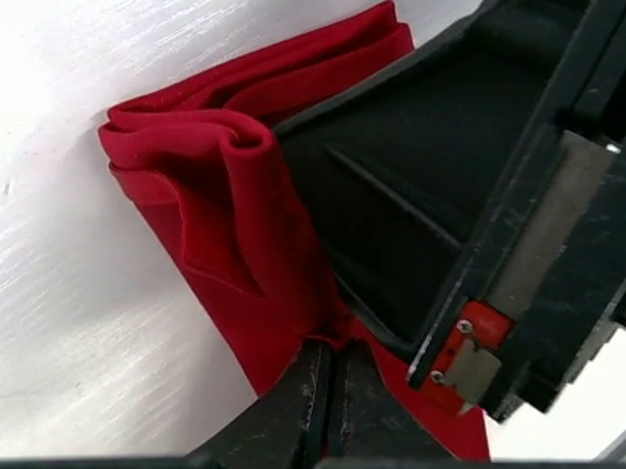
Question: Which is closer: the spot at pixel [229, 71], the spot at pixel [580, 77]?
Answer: The spot at pixel [580, 77].

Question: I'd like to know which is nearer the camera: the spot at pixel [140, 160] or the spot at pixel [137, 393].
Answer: The spot at pixel [140, 160].

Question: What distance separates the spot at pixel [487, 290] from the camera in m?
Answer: 0.094 m.

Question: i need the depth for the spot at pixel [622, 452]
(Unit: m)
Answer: 0.316 m.

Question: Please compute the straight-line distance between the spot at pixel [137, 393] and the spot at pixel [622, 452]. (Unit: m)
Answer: 0.275 m.

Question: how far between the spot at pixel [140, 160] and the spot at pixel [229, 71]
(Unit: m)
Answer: 0.034 m.

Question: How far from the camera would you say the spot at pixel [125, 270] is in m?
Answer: 0.167 m.

